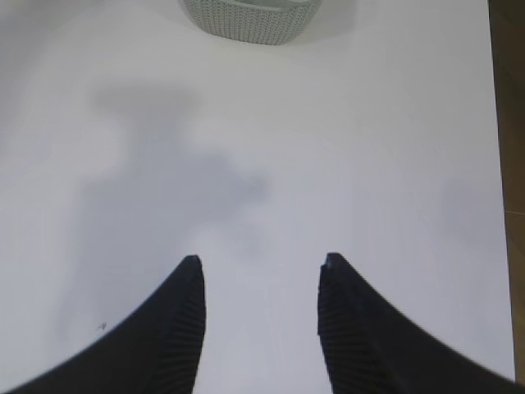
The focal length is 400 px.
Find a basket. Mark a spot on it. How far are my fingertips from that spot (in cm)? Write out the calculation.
Where the fingertips would meet: at (260, 266), depth ~ 12.1 cm
Basket: at (271, 22), depth ~ 39.4 cm
Forward = object depth - fingertip depth = 39.4 - 12.1 = 27.3 cm
Right of the fingertips ~ 0.8 cm
Down from the fingertips ~ -18.0 cm
Total distance = sqrt(forward**2 + right**2 + down**2) = sqrt(27.3**2 + 0.8**2 + (-18.0)**2) = 32.7 cm
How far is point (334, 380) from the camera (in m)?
0.103
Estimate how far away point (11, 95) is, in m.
0.403
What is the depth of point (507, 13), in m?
1.348
